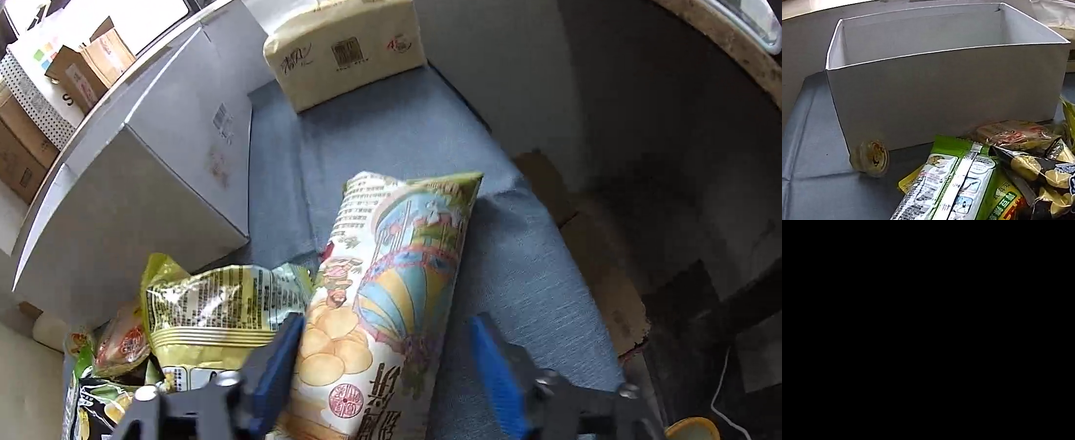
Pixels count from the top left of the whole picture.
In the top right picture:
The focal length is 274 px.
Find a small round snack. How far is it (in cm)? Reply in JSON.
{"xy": [873, 156], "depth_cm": 29.0}
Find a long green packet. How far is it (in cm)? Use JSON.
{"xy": [936, 218], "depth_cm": 20.3}
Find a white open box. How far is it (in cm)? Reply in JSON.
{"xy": [945, 76], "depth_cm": 28.5}
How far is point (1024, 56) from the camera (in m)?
0.296
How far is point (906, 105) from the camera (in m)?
0.296
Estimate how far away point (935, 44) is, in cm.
45.8
